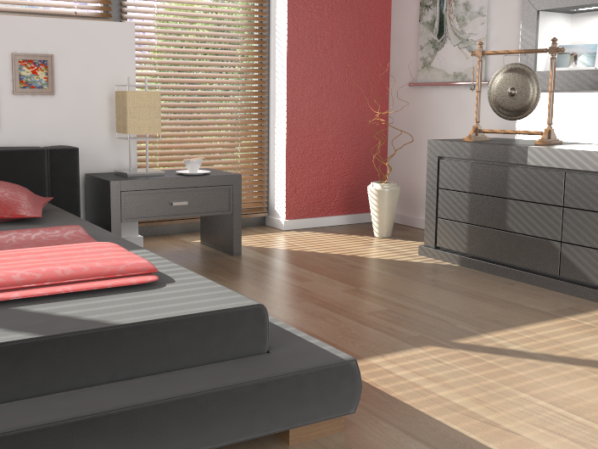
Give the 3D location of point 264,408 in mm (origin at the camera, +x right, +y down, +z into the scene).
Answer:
(-78, 411, 1693)

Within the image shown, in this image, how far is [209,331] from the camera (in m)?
1.77

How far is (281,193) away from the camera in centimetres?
471

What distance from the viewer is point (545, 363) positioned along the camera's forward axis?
2377 mm

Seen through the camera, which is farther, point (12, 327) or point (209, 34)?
point (209, 34)

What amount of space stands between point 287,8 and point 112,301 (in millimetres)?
3056

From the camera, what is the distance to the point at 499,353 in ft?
8.08

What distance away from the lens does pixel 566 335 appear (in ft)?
8.74

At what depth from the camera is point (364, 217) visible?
5001mm

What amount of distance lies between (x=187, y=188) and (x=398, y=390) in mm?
1888

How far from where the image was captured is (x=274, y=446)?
1778mm

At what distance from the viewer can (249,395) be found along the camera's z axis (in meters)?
1.67

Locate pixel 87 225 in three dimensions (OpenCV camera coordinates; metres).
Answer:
(-0.83, 0.00, 2.94)

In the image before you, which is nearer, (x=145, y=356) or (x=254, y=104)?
(x=145, y=356)

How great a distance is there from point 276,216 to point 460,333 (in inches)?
89.4

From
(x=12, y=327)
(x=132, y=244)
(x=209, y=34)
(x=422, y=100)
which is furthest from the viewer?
(x=422, y=100)

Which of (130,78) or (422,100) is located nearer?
(130,78)

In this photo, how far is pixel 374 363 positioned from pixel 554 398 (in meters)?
0.53

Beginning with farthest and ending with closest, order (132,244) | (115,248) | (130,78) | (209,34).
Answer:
1. (209,34)
2. (130,78)
3. (132,244)
4. (115,248)

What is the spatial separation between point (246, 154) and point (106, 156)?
104 cm

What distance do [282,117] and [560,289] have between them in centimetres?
206

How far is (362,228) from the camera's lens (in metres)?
4.78

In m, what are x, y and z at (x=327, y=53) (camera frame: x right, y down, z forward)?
(0.18, -1.07, 4.68)
